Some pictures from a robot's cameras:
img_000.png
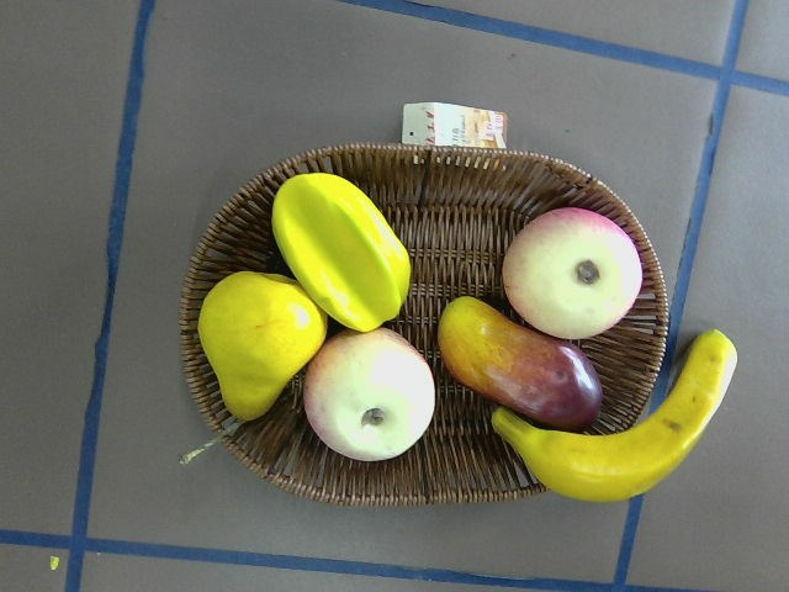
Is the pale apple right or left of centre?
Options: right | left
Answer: right
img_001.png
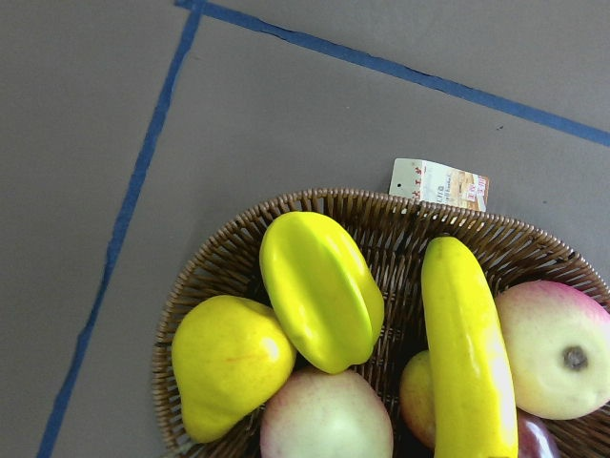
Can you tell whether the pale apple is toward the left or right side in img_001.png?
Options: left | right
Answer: right
